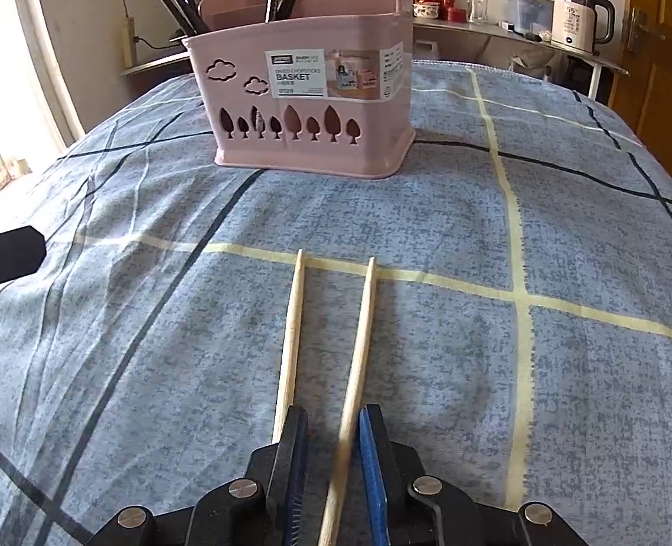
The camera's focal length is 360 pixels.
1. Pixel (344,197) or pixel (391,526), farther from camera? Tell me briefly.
Pixel (344,197), by depth.
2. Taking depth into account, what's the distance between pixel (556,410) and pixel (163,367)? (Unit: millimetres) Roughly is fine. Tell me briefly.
Around 163 mm, point to point.
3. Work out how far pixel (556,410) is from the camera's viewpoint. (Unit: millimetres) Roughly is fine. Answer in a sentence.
I'd say 113 mm.
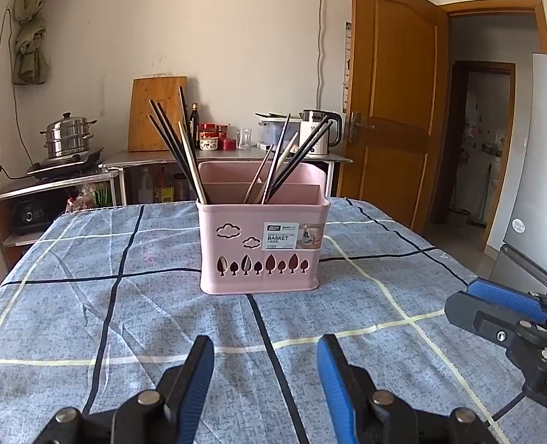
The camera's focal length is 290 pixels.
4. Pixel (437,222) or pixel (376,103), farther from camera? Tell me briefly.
Pixel (437,222), by depth.
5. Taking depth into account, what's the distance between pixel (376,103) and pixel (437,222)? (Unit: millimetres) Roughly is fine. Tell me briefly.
Around 2203 mm, point to point.
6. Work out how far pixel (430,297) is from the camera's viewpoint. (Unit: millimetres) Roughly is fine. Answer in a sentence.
I'd say 338 mm.
